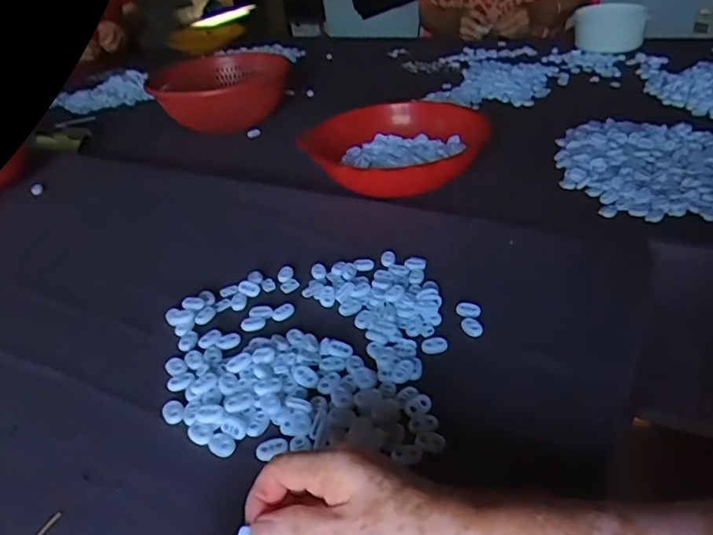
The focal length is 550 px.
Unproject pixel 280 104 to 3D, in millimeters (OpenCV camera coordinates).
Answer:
(-160, -350, 1192)

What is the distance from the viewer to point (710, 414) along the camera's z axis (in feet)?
2.132

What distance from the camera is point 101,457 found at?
0.427m

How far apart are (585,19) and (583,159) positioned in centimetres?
59.0

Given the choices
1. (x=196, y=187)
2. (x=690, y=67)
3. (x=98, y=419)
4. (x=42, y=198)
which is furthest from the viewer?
(x=690, y=67)

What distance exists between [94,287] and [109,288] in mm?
18

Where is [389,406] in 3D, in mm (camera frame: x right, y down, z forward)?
(26, 106, 419)

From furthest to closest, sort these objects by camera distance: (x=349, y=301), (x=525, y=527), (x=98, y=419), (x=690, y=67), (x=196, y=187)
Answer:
(x=690, y=67), (x=196, y=187), (x=349, y=301), (x=98, y=419), (x=525, y=527)

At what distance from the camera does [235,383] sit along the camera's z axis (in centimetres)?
46.0

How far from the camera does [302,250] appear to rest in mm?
626

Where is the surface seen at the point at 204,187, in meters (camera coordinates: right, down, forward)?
(-0.201, -0.107, 0.748)

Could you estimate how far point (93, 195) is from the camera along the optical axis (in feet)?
2.592

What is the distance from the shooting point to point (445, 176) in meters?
0.668

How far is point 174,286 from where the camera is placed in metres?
0.591

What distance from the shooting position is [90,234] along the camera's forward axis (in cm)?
70.3

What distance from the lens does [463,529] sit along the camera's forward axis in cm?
28.0

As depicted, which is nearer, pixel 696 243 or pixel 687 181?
pixel 696 243

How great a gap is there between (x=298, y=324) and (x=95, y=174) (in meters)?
0.506

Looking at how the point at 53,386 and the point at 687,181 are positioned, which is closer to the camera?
the point at 53,386

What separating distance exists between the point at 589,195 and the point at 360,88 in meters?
0.836

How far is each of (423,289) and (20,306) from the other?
0.422m

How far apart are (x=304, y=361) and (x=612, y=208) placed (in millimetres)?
427

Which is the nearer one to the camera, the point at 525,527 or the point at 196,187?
the point at 525,527
